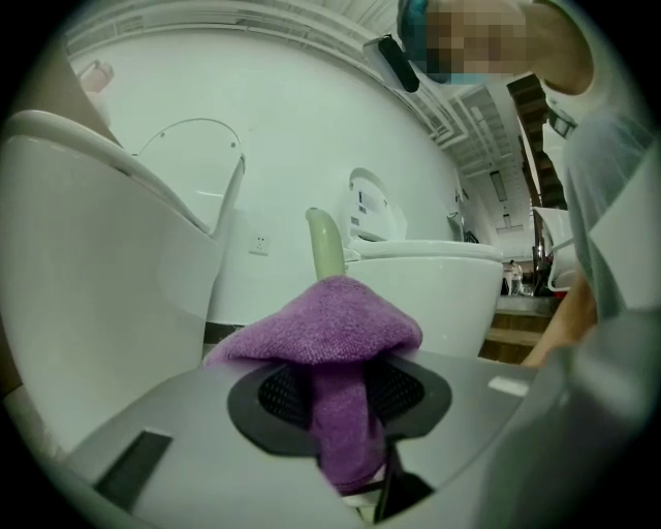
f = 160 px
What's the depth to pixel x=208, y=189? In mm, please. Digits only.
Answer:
341
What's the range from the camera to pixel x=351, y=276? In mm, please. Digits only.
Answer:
542
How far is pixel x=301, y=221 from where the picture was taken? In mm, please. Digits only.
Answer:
724
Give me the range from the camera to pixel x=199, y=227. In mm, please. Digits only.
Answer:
246
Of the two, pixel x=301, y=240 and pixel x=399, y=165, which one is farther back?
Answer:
pixel x=399, y=165
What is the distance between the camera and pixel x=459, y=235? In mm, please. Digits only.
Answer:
1651
